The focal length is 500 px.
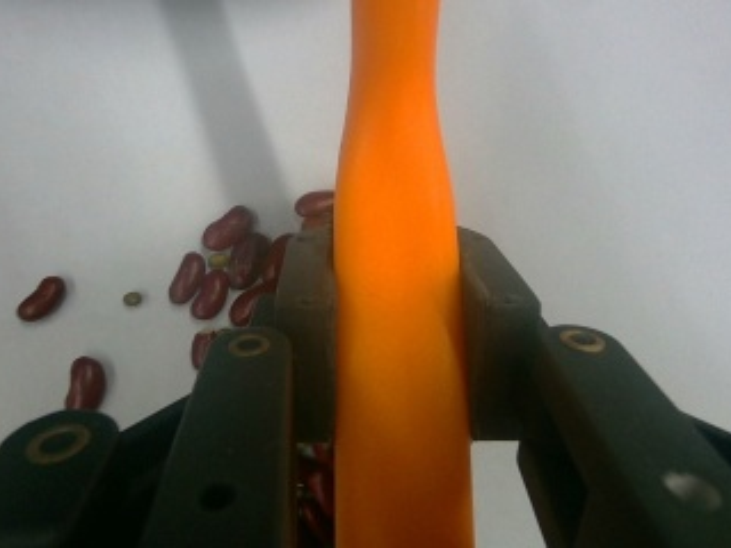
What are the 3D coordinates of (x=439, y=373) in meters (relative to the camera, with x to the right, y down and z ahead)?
(0.012, 0.016, 0.080)

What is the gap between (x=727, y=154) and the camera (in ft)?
0.683

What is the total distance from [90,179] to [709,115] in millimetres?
236

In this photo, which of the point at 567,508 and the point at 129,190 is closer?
the point at 567,508

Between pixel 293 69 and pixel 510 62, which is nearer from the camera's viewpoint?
pixel 293 69

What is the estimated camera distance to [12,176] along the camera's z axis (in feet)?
0.445

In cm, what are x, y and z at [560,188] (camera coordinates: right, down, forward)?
(7.1, -3.1, 18.3)

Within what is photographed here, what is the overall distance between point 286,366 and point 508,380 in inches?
1.39

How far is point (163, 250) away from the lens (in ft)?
0.469

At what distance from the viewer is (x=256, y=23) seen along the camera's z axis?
0.163m

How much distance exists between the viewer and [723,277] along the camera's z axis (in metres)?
0.195

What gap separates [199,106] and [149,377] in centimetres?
8.4

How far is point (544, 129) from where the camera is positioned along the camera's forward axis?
18.6 cm

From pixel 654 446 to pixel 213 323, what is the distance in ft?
0.382

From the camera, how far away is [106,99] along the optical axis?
0.146 meters

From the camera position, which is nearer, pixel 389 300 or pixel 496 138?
pixel 389 300

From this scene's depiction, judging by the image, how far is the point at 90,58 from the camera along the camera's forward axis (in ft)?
0.483

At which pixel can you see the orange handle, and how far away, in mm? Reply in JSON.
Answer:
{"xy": [396, 284], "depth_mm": 77}
